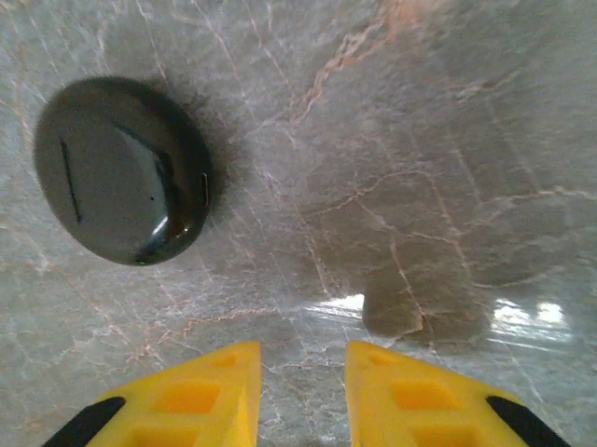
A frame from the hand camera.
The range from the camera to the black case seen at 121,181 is 0.086 meters.
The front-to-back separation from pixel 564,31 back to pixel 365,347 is 0.021 meters.
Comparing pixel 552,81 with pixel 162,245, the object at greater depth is pixel 162,245.
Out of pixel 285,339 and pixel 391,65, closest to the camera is pixel 391,65.
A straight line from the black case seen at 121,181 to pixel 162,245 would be 0.018 meters long.
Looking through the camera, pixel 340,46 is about 0.076 meters away.
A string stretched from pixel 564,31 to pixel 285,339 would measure 0.099 meters.
